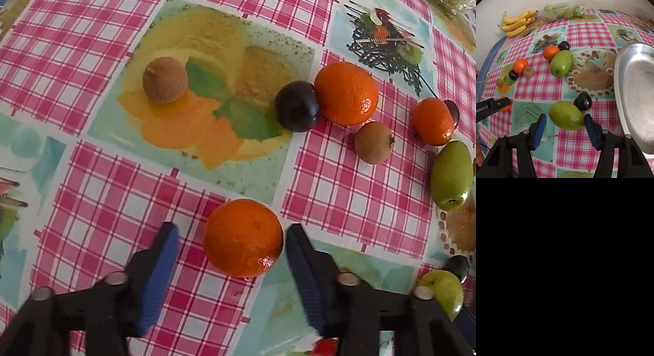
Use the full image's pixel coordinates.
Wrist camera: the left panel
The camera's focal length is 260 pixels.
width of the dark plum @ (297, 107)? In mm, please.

About 24 millimetres.

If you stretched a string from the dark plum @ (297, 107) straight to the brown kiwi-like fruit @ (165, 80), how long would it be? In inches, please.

About 2.7 inches.

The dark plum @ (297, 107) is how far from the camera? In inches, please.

About 5.2 inches.

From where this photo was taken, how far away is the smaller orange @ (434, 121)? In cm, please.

About 13.9 centimetres.

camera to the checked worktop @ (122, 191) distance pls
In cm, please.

About 13.1 centimetres.

